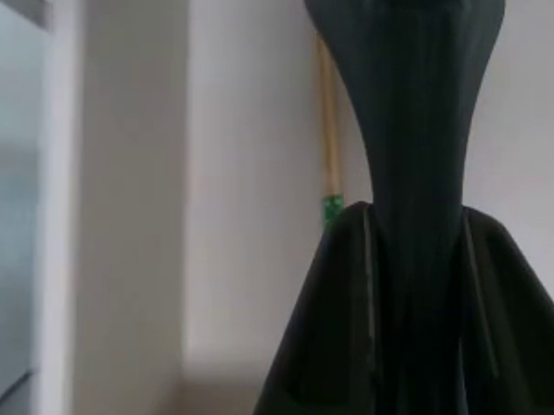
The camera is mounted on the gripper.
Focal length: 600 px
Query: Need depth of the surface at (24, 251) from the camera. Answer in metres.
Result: 0.864 metres
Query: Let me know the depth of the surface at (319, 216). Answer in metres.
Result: 0.391 metres
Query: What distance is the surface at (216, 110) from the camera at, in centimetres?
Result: 41.1 centimetres
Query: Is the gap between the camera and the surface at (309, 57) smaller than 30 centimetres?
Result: No
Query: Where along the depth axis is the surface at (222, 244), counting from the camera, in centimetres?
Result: 40.6 centimetres
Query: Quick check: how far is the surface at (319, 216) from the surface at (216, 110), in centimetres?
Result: 9.9 centimetres
